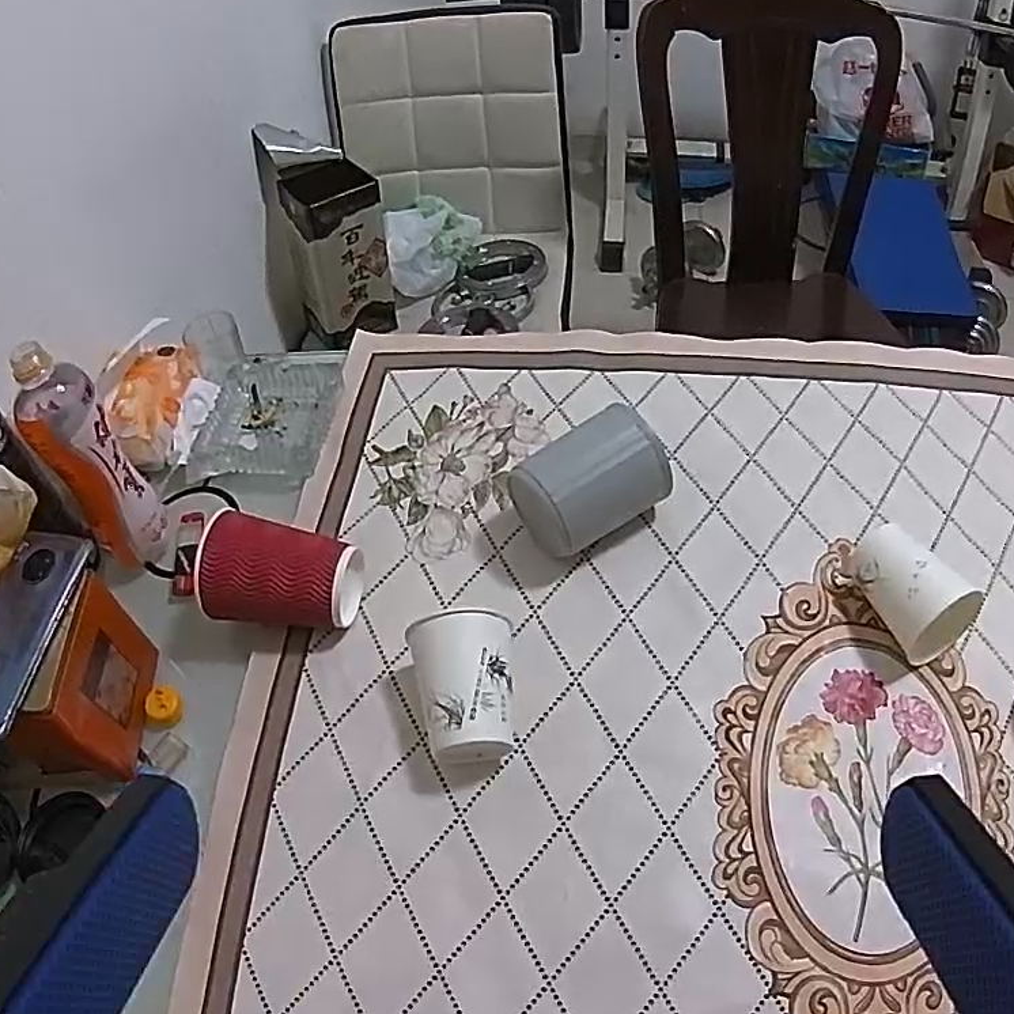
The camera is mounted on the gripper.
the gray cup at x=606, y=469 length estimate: 0.118 meters
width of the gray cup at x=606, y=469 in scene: 0.080 meters
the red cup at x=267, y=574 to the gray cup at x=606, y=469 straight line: 0.259 meters
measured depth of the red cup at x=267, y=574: 0.582 meters
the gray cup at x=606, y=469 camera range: 0.609 meters
